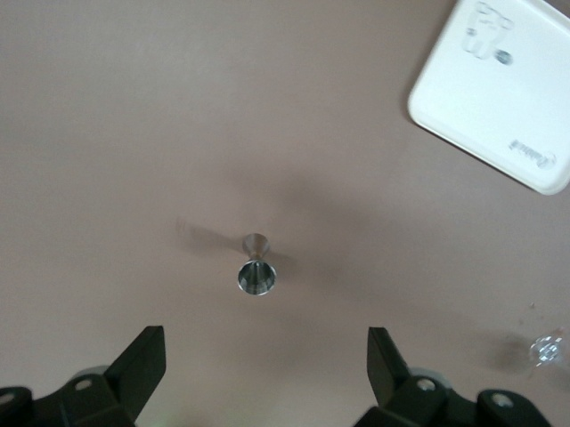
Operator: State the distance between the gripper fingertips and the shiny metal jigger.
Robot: The fingertips are 282 mm from the shiny metal jigger.
